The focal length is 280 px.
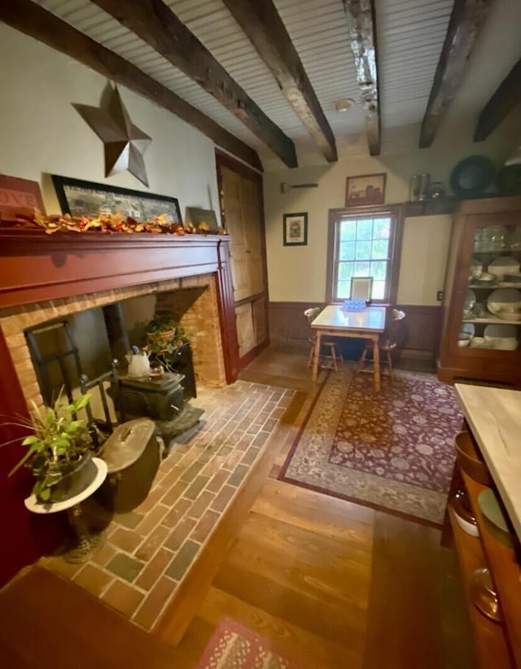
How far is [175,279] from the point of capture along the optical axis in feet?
8.22

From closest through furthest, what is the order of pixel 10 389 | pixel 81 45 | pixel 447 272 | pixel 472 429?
pixel 472 429 < pixel 10 389 < pixel 81 45 < pixel 447 272

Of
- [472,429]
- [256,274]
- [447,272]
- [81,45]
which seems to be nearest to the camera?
[472,429]

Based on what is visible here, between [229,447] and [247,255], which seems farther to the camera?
[247,255]

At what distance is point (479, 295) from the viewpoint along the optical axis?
3.15m

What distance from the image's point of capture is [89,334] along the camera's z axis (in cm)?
249

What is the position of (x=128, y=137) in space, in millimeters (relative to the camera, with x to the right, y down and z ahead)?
(-926, -1383, 1988)

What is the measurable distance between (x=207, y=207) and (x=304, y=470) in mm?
2635

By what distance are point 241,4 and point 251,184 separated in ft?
8.23

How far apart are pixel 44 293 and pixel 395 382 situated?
10.9 feet

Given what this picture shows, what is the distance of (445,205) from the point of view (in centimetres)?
331

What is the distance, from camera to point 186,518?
1.79 metres

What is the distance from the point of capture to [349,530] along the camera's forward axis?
5.44 ft

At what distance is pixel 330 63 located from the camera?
2.01m

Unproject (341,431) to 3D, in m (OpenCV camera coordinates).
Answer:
(0.71, 0.85, 2.49)

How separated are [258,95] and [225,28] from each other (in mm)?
837

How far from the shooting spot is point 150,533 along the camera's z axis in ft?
5.58

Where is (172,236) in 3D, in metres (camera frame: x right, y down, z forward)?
(-0.69, -0.77, 2.23)

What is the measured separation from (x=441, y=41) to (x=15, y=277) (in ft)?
9.41

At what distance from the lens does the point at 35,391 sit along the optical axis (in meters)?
1.49

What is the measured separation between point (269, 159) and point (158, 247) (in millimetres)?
2587

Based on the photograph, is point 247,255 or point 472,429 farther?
point 247,255

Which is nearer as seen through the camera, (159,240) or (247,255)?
(159,240)
